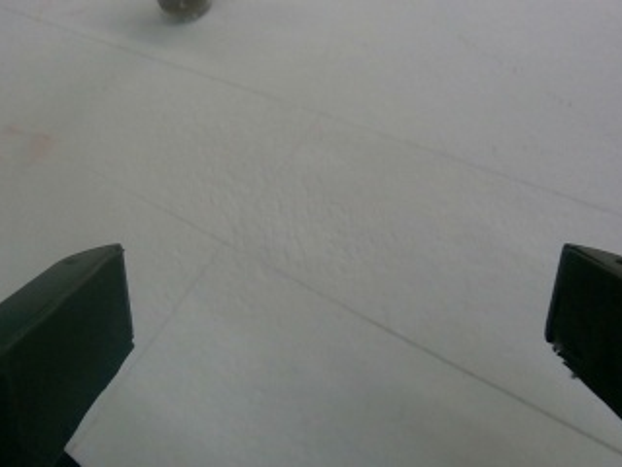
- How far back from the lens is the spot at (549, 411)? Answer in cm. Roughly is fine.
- around 15 cm
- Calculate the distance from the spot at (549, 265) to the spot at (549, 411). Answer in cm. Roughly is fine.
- around 6 cm
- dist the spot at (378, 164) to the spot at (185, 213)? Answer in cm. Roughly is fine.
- around 10 cm
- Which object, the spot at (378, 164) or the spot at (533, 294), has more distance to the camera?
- the spot at (378, 164)
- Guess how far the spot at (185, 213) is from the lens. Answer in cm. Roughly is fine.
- around 22 cm
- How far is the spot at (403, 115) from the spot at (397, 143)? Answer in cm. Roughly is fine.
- around 2 cm
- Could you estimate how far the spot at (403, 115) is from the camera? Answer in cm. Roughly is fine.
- around 23 cm
